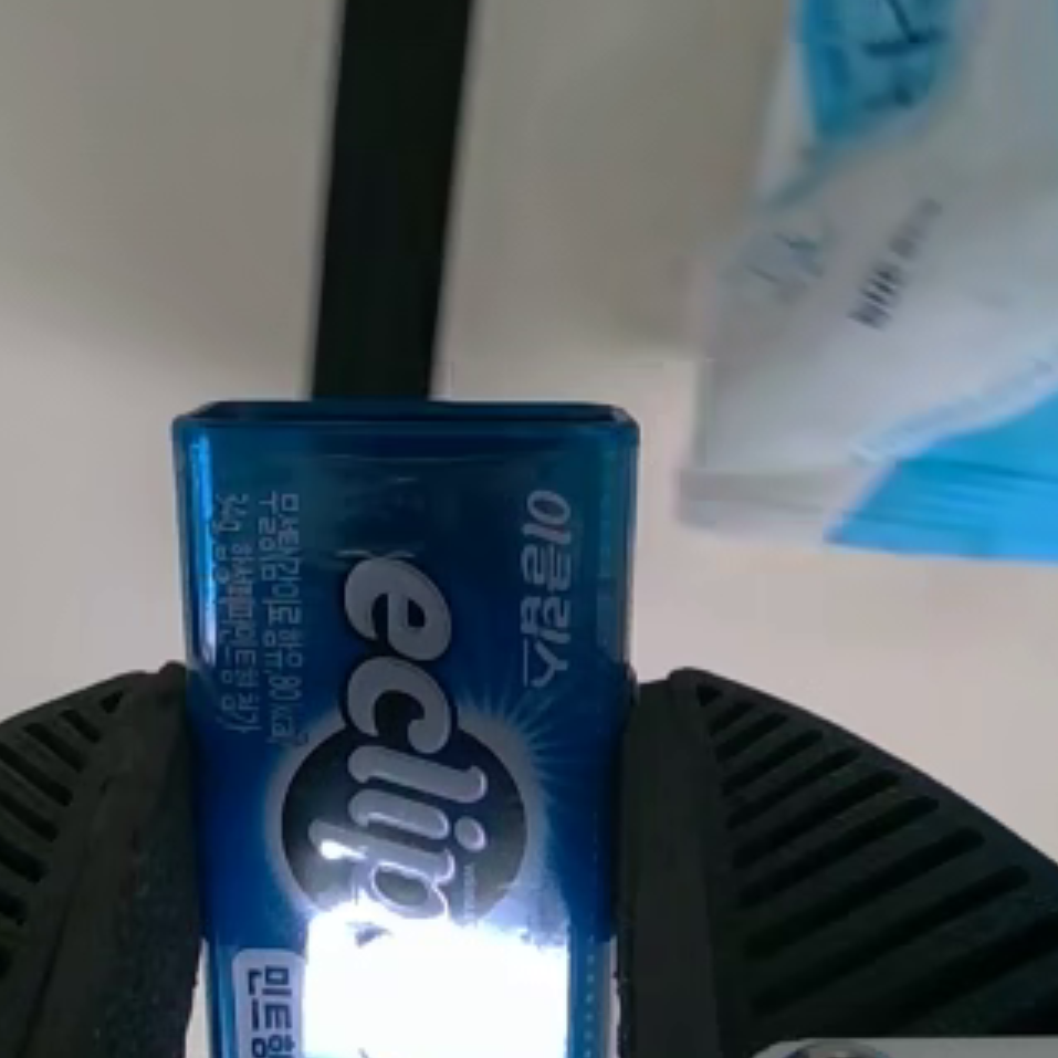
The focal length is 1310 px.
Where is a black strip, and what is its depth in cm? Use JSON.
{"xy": [389, 286], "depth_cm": 18.4}
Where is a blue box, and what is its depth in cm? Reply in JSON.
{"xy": [406, 568], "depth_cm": 10.6}
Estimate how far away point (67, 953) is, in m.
0.082
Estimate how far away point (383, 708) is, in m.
0.109
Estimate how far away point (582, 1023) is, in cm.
11.5
